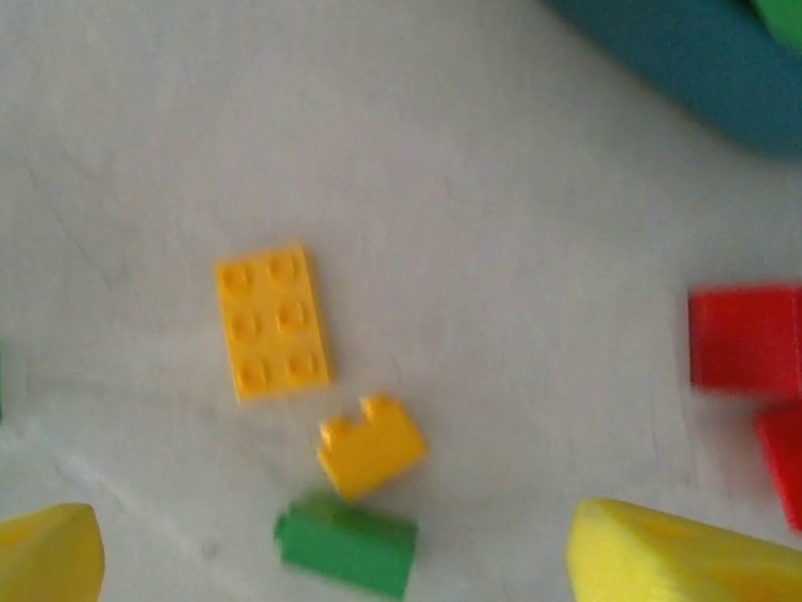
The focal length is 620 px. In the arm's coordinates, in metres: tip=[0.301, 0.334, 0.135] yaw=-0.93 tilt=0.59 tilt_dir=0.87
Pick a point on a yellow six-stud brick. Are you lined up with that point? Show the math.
Yellow six-stud brick: pixel (275, 323)
Going straight down, the gripper lands at: (382, 448)
Gap right in the picture: about -0.034 m
Gap up in the picture: about 0.040 m
Picture right, in the arm's axes = (cos(yaw), sin(yaw)) = (cos(-0.93), sin(-0.93)) = (0.598, -0.802)
Picture up, in the arm's axes = (-sin(yaw), cos(yaw)) = (0.802, 0.598)
Move = gap right * picture right + gap up * picture up = -0.034 * (0.598, -0.802) + 0.040 * (0.802, 0.598) = (0.012, 0.051) m
New position = tip + move = (0.301, 0.334) + (0.012, 0.051) = (0.313, 0.385) m
Length of the move = sqrt(0.012^2 + 0.051^2) = 0.052 m
Lined up (within 0.02 m)? 0.052 >= 0.02, so no
